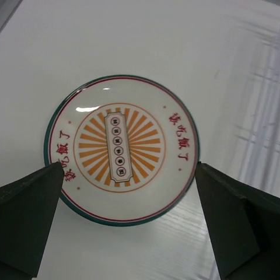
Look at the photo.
In this image, the depth of the orange-patterned plate at (121, 149) is roughly 31.1 cm.
In the real scene, the orange-patterned plate at (121, 149) and the point at (205, 45) are separated by 22.2 cm, point to point.
The range from the camera to the point at (261, 183) is 31.3 cm.
The point at (181, 176) has a depth from the camera of 29.7 cm.
Of the point at (187, 205) and the point at (205, 45), the shallower in depth is the point at (187, 205).
